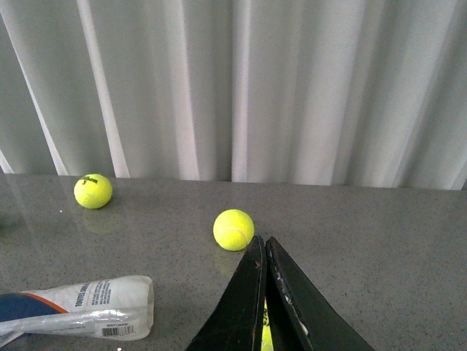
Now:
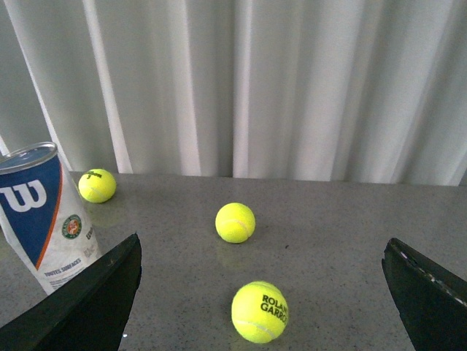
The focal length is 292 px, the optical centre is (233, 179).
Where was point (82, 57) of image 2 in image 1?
[77, 60]
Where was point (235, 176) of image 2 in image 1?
[234, 180]
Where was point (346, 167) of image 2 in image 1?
[347, 170]
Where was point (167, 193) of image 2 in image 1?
[164, 198]
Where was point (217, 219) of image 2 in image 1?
[215, 225]
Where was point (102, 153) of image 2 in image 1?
[99, 157]
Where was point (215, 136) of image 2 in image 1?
[213, 140]
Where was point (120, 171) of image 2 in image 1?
[117, 175]
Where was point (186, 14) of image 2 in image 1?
[183, 16]
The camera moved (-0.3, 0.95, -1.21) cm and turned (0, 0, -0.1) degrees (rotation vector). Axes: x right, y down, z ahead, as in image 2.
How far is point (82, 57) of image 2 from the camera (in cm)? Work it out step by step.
In image 1: (77, 60)
Lens distortion: small
Corrected for the turn = (77, 60) rotated by (0, 0, 0.1) degrees = (77, 60)
Parallax in x = 77 - 82 = -5 px, too small to triangulate
Depth ≈ 60.7 cm
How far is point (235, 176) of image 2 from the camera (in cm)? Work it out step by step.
In image 1: (234, 180)
Lens distortion: small
Corrected for the turn = (234, 180) rotated by (0, 0, 0.1) degrees = (234, 180)
Parallax in y = 180 - 176 = 4 px, too small to triangulate
Depth ≈ 72.2 cm
